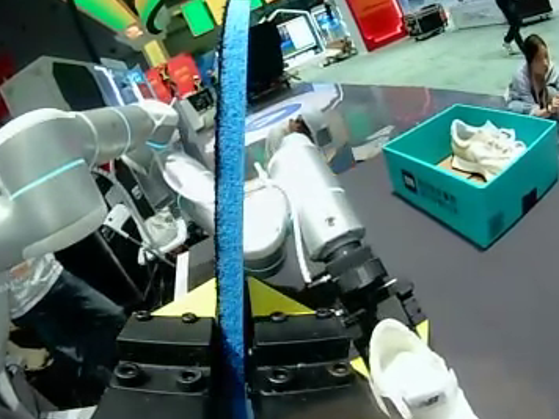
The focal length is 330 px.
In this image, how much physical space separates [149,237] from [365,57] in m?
6.919

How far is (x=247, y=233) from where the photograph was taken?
47.5 centimetres

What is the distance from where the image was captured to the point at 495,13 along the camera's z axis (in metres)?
4.785

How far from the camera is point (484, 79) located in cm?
327.6

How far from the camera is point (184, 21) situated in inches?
283.49

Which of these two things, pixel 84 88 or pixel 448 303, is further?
pixel 84 88

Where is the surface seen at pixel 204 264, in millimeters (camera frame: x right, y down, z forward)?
(-220, 169, 977)

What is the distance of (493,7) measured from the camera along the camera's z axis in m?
4.732

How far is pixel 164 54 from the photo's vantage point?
7.327m

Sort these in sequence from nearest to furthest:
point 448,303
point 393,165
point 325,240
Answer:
point 325,240 → point 448,303 → point 393,165

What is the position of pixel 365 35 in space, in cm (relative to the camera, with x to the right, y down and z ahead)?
(227.0, -420.1, 727.5)

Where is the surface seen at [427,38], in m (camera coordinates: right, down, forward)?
(3.637, -3.789, 6.501)

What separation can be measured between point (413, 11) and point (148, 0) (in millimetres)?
6638

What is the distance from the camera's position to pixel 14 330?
1.562 metres

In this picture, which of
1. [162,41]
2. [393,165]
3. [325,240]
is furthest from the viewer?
[162,41]

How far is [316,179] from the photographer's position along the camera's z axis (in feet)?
1.670

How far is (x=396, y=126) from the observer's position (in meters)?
3.335

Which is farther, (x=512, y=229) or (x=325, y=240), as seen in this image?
(x=512, y=229)

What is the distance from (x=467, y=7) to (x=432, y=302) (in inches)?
299.50

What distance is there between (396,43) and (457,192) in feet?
26.980

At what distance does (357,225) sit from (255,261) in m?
0.162

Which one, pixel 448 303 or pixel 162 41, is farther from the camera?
pixel 162 41

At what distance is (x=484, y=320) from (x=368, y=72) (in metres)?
6.313
